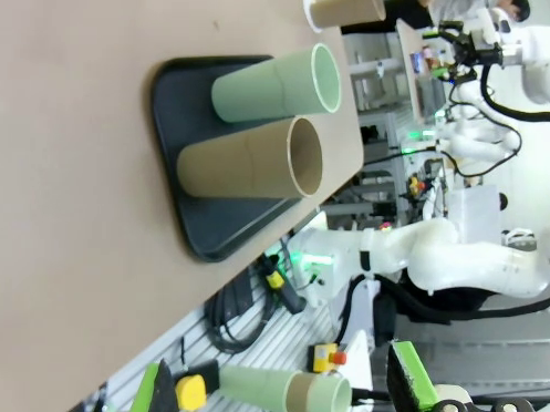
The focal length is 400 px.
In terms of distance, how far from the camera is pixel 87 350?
0.349m

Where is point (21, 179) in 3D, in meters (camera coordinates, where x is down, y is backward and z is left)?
(-0.023, -0.303, 0.220)

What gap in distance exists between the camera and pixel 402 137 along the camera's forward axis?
246.3 centimetres

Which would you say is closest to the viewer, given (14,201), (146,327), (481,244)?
(14,201)

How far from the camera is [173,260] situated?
0.462 metres

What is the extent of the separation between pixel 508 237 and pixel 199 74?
3106 mm

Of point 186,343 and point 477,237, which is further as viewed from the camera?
point 477,237

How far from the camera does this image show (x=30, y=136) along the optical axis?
31.0cm

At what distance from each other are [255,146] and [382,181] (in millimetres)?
2378

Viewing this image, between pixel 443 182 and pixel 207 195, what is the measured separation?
2449 millimetres

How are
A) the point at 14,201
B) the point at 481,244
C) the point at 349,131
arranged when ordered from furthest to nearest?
1. the point at 349,131
2. the point at 481,244
3. the point at 14,201

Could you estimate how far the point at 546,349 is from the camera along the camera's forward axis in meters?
3.118

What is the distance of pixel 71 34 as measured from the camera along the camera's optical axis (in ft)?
1.129

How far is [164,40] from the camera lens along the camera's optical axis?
18.08 inches

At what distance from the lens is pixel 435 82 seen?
7.390 ft

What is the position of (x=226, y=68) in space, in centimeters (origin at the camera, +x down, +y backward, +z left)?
(-20.1, -56.4, 7.0)

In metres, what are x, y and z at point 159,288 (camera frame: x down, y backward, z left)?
(0.094, -0.442, 0.131)

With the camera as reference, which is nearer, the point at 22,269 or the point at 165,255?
the point at 22,269

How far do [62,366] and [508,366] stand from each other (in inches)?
155.93

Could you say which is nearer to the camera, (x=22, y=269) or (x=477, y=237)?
(x=22, y=269)

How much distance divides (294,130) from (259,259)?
467 millimetres

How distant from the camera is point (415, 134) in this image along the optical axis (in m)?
2.576

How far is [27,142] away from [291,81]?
298mm
